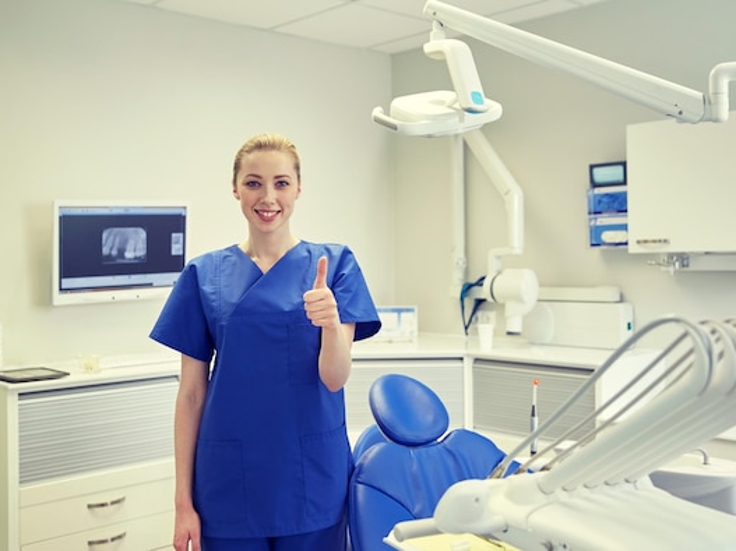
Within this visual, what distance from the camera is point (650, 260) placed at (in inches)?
134

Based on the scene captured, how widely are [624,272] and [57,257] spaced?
6.91 ft

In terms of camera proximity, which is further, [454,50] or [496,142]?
[496,142]

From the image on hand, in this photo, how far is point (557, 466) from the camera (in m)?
1.09

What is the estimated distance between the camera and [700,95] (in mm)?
1618

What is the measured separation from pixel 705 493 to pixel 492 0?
7.43 feet

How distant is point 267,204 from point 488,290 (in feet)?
6.47

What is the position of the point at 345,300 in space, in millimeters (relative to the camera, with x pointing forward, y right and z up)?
(2009, -49, -56)

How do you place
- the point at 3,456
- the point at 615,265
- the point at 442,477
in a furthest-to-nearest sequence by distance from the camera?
the point at 615,265 > the point at 3,456 > the point at 442,477

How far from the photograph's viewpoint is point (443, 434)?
6.90 feet

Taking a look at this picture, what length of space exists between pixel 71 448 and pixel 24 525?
0.87 ft

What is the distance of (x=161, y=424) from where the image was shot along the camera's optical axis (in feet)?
10.2

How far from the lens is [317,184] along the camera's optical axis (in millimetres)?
4169

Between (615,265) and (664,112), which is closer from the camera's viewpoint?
(664,112)

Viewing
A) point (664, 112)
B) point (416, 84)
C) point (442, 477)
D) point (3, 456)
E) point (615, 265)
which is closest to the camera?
point (664, 112)

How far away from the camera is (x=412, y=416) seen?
2.03 metres

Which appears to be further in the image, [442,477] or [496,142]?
[496,142]

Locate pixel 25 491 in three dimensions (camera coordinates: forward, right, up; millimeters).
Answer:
(2816, -1056, -668)

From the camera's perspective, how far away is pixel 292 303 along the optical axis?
1951mm

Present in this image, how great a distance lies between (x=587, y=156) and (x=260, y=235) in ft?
6.66

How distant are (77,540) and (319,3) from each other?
217 centimetres

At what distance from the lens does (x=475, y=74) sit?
6.02ft

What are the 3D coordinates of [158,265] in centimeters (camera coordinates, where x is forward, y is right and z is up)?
(342, -79, 4)
